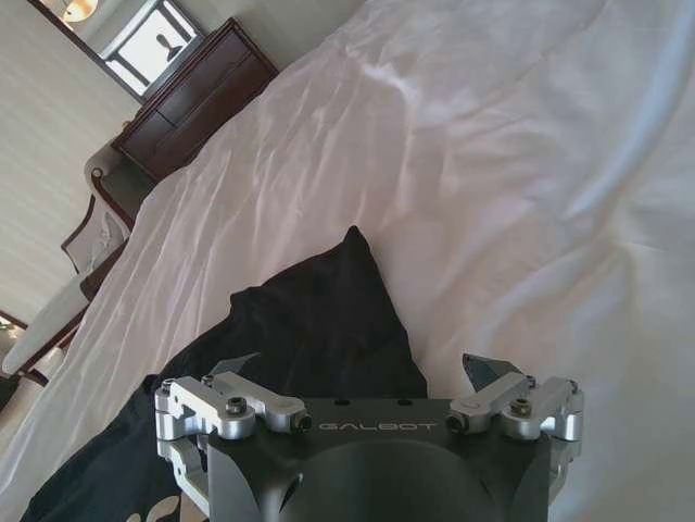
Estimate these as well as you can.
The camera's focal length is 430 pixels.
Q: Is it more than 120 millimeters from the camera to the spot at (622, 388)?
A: yep
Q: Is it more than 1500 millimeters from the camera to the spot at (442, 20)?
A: nope
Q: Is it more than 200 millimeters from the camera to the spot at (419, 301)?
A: yep
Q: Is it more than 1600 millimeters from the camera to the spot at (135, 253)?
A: nope
